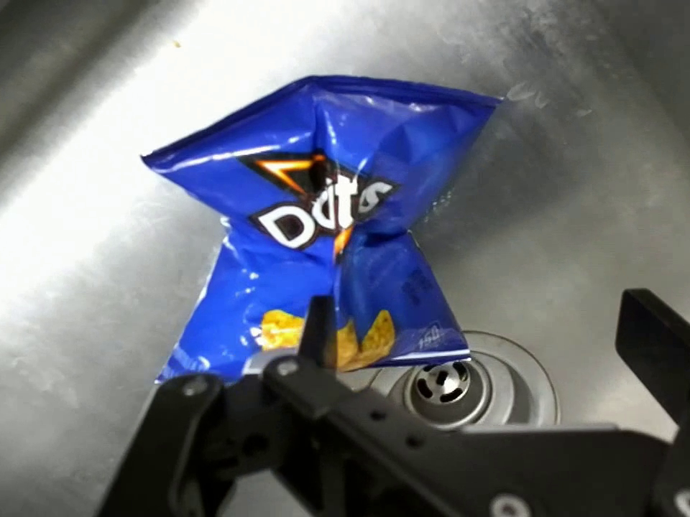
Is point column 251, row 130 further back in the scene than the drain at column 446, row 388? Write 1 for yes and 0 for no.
0

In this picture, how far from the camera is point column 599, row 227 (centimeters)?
Maybe 25.9 cm.

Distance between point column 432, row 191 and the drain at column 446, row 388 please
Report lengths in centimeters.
Roughly 14.2 cm in a straight line.

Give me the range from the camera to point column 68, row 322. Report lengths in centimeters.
Estimated at 26.5 cm.

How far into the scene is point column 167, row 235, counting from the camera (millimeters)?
Around 255 mm.

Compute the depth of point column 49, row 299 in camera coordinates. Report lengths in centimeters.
Its depth is about 26.2 cm.

